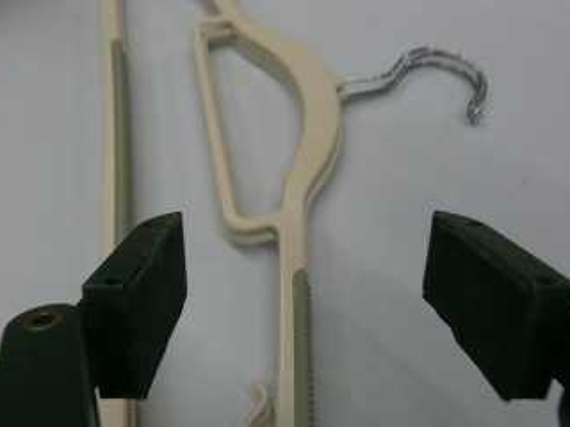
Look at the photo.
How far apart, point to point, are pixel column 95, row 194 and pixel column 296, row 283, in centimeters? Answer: ~11.6 cm.
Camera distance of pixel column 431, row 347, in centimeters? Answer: ~15.3 cm.
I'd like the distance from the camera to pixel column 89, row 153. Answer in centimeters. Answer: ~21.2 cm.
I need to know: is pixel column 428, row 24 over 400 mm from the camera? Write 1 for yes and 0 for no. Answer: 0
